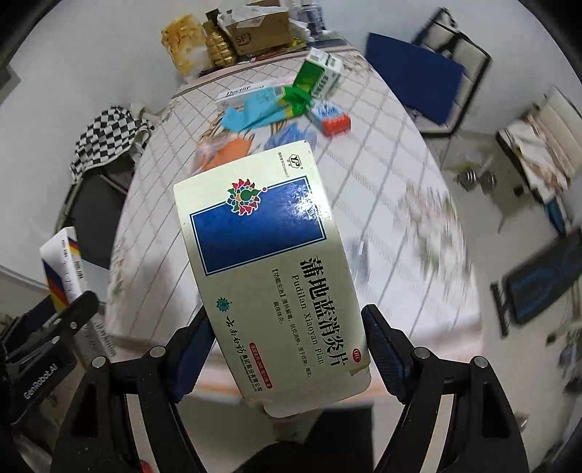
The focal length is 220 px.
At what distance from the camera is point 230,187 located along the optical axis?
0.098 metres

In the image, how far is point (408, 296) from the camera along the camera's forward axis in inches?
10.04

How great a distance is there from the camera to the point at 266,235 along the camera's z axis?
0.321ft

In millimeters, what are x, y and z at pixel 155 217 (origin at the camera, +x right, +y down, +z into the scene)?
(-273, -61, 400)

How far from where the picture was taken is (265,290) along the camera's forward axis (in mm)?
98

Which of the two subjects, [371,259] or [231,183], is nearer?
[231,183]

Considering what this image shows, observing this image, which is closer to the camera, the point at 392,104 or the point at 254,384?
the point at 254,384

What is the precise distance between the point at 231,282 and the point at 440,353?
28.0 centimetres

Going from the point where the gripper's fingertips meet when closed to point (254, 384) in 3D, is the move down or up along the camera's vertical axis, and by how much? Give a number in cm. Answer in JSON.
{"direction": "down", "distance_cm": 3.4}

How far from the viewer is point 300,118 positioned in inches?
15.84

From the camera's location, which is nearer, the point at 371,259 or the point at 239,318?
the point at 239,318

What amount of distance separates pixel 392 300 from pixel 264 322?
0.712ft

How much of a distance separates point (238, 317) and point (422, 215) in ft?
0.976

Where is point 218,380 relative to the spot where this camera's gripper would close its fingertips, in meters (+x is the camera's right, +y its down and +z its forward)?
(-0.102, 0.153, 0.140)

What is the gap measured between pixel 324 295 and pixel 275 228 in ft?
0.122

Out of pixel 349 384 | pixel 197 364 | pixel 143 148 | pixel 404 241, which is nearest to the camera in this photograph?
pixel 197 364

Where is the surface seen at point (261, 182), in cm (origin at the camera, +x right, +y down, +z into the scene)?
(-1.2, -2.9, 9.8)

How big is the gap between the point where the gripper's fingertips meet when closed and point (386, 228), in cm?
22.0

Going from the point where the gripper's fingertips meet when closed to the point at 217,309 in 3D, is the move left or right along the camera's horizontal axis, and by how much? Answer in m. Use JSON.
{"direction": "left", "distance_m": 0.034}

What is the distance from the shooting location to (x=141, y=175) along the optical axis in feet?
1.542

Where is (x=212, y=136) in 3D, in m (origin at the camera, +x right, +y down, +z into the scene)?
(-0.172, -0.251, 0.446)

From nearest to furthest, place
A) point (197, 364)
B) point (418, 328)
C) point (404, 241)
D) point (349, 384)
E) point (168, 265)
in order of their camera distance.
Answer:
point (197, 364), point (349, 384), point (418, 328), point (404, 241), point (168, 265)

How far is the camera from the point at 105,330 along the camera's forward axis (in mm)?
342

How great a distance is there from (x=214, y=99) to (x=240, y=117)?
202 mm

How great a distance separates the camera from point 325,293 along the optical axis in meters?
0.099

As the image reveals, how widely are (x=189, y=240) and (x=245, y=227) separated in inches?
1.10

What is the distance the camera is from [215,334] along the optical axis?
0.323ft
